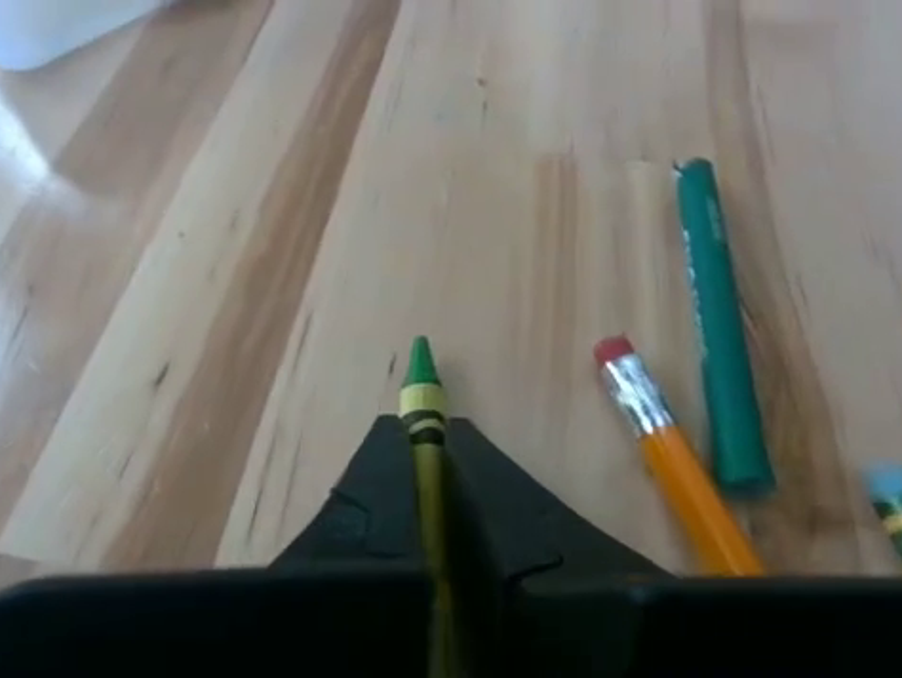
Which way does the green pen at (720, 324) have to go in the picture to reach the orange pencil at (668, 458)? Up or down?
A) down B) up
A
From the green pen at (720, 324), is the gripper toward the left or right edge of the image?
A) right B) left
B
If only the gripper can move, must it move right to line up with the orange pencil at (668, 458)?
A) Yes B) No
A
